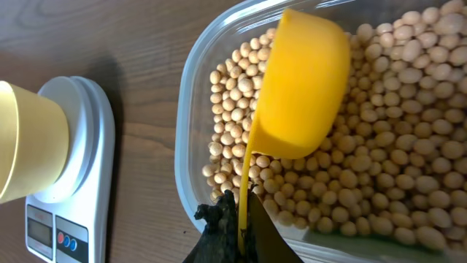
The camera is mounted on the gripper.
How wide do my fingers need to spread to hold the bright yellow scoop located at (309, 63)?
A: 3.2 cm B: 1.5 cm C: 6.6 cm D: 13.8 cm
=> A
how long is the bright yellow scoop located at (309, 63) actually, not in the image
A: 8.2 cm B: 11.5 cm C: 5.8 cm
=> C
The bright yellow scoop located at (309, 63) or the scale located at (66, 208), which one's closer?
A: the scale B: the bright yellow scoop
=> B
